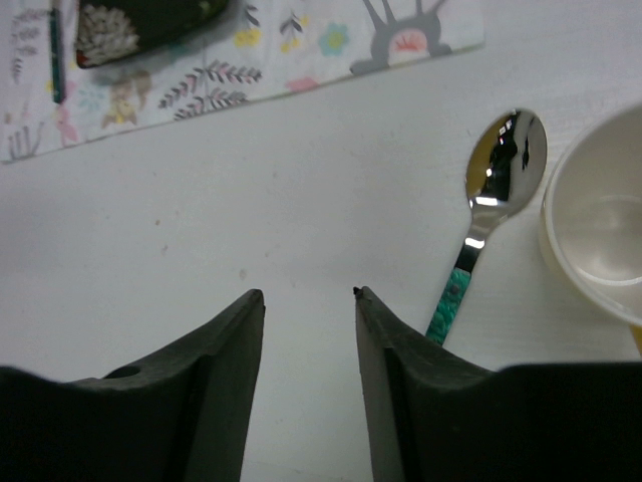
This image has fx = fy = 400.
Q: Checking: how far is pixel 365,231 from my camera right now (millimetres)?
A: Roughly 278 mm.
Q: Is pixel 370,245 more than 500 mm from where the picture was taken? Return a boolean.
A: False
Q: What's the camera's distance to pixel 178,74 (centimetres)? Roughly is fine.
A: Roughly 37 cm.
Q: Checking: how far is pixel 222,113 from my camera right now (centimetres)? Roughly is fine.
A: Roughly 34 cm.
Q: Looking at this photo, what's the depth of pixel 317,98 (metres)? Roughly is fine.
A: Roughly 0.30 m.
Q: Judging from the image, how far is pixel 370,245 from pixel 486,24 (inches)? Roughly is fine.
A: Roughly 6 in.
